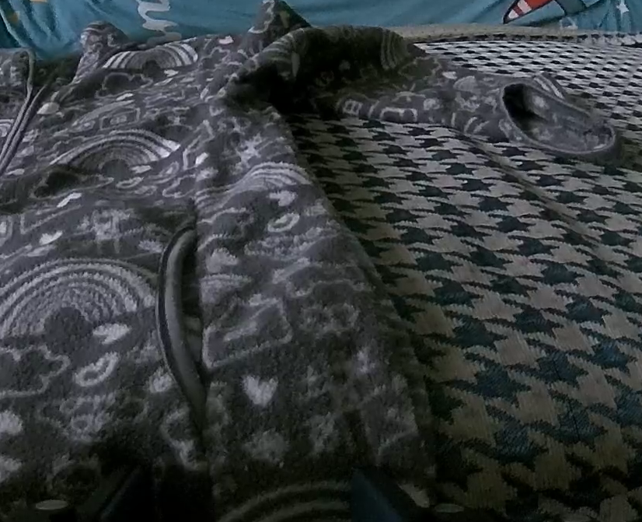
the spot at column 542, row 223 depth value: 25.7 cm
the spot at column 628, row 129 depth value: 37.5 cm
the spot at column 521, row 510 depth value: 14.8 cm
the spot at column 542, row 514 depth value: 14.7 cm
